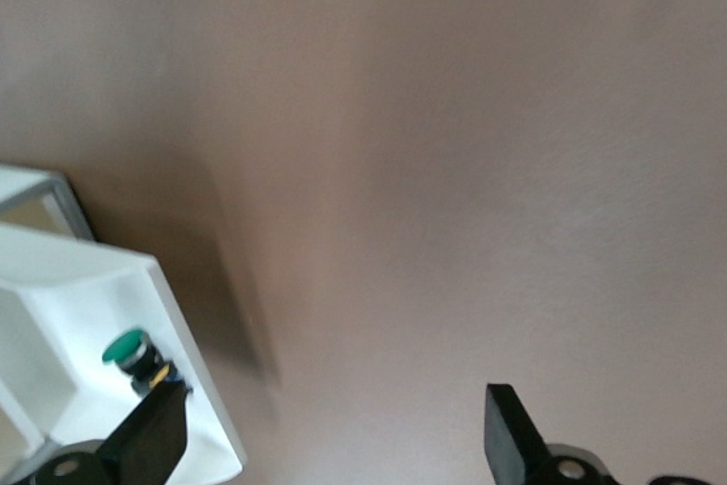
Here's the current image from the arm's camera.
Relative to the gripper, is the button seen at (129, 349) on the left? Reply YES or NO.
YES.

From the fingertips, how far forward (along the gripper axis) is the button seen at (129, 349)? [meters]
0.269 m.

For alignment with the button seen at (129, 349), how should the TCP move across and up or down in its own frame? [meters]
0.197 m left, 0.075 m down.

